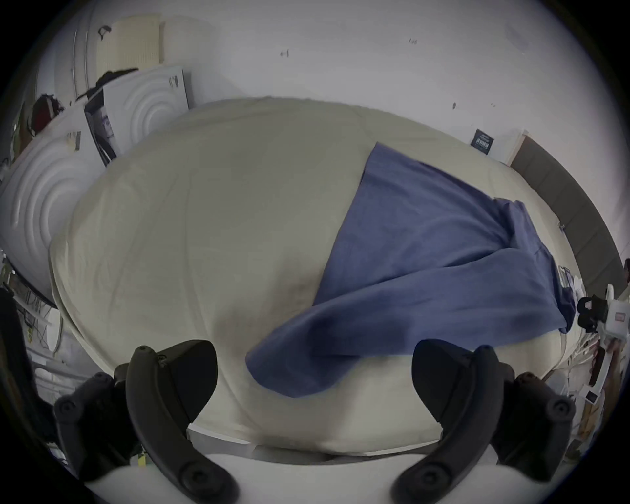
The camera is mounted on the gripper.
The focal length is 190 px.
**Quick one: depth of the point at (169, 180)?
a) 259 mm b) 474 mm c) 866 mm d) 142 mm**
a) 259 mm

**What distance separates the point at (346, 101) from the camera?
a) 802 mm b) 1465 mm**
a) 802 mm

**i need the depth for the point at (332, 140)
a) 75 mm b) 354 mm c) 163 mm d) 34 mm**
b) 354 mm

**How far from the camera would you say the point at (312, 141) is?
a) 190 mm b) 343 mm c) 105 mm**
b) 343 mm

